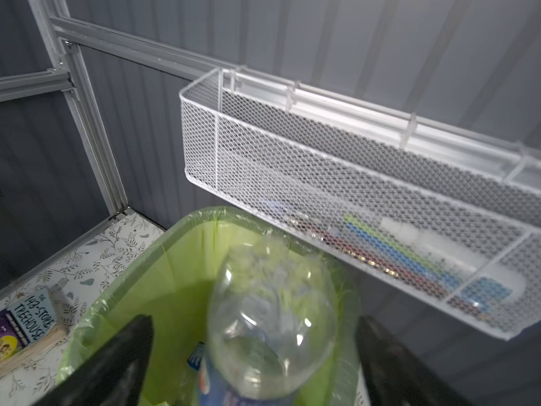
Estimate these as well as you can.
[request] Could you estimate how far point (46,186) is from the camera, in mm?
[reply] 531 millimetres
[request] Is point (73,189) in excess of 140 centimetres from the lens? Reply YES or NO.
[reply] NO
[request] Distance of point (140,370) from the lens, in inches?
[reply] 3.3 inches
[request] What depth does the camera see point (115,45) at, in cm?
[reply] 39.1 centimetres
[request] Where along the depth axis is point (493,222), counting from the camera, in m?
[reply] 0.178 metres
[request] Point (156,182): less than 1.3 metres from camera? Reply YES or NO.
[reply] YES
